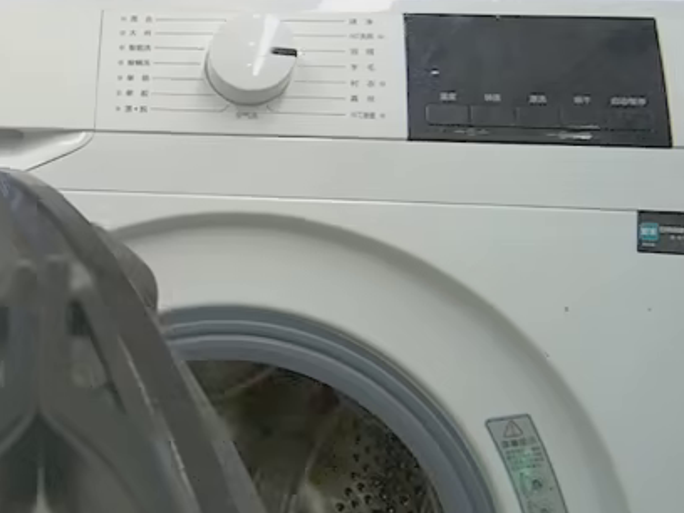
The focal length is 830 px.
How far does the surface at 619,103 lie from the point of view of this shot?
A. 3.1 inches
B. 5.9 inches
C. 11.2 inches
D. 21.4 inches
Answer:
D
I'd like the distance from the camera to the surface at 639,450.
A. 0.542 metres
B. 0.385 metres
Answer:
A
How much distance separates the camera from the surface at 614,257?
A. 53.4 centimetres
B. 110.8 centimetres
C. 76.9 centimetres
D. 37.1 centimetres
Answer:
A
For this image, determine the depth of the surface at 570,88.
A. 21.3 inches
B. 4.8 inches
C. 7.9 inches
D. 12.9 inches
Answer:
A
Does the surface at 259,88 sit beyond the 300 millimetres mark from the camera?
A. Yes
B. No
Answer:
A
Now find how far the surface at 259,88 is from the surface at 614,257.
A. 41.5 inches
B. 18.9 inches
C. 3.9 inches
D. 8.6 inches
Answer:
D
